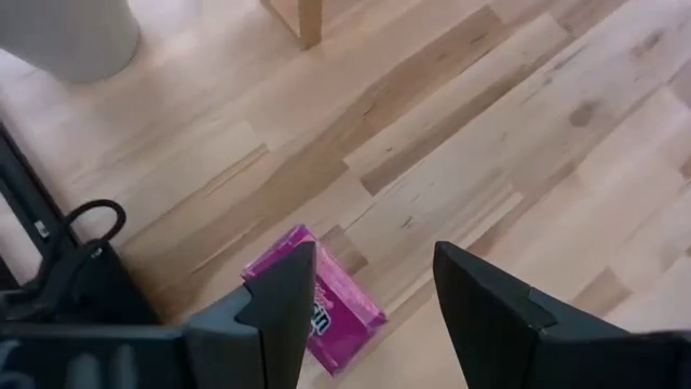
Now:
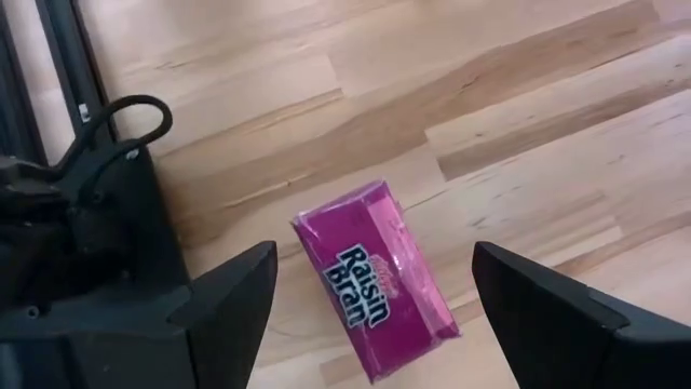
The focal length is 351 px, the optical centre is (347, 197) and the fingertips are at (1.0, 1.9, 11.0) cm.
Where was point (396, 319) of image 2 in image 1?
[336, 323]
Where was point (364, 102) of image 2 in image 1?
[287, 150]
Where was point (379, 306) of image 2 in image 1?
[322, 317]
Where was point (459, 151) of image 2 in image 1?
[376, 168]
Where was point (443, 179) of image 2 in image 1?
[369, 195]
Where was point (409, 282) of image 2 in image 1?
[340, 292]
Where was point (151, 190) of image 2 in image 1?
[122, 279]
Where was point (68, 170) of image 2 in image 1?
[44, 285]
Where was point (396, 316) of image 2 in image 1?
[336, 320]
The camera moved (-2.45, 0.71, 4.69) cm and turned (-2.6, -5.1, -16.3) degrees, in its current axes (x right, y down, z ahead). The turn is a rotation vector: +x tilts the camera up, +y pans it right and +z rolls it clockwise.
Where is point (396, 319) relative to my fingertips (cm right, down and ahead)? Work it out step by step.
In image 1: (336, 323)
Lens distortion: small
Corrected for the turn = (336, 323) rotated by (2.6, 5.1, 16.3) degrees = (335, 302)
Parallax in x = 335 - 396 = -61 px
Pixels from centre = 335 - 347 = -12 px
Depth = (focal length × move right - pixels from centre × move ahead) / parallax = (351 × (-2.45) - (-12) × 4.69) / (-61) = (-859.95 - (-56.28)) / (-61) = -803.67 / (-61) = 13.2 cm
Right of the camera = (x - centre x) × depth / focal length = (396 - 347) × 13.2 / 351 = 1.8 cm
Down from the camera = (y - centre y) × depth / focal length = (319 - 197) × 13.2 / 351 = 4.6 cm
From the fingertips = (right, down, depth) - fingertips = (1.8, 4.6, 13.2) - (1.0, 1.9, 11.0) = (0.8, 2.7, 2.2) cm
Between the fingers? no
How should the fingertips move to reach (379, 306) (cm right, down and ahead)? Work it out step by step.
In image 1: (322, 317)
Lens distortion: small
Corrected for the turn = (322, 317) rotated by (2.6, 5.1, 16.3) degrees = (323, 292)
Parallax in x = 323 - 379 = -56 px
Pixels from centre = 323 - 347 = -24 px
Depth = (focal length × move right - pixels from centre × move ahead) / parallax = (351 × (-2.45) - (-24) × 4.69) / (-56) = (-859.95 - (-112.56)) / (-56) = -747.39 / (-56) = 13.3 cm
Right of the camera = (x - centre x) × depth / focal length = (379 - 347) × 13.3 / 351 = 1.2 cm
Down from the camera = (y - centre y) × depth / focal length = (306 - 197) × 13.3 / 351 = 4.1 cm
From the fingertips = (right, down, depth) - fingertips = (1.2, 4.1, 13.3) - (1.0, 1.9, 11.0) = (0.2, 2.2, 2.3) cm
Between the fingers? no
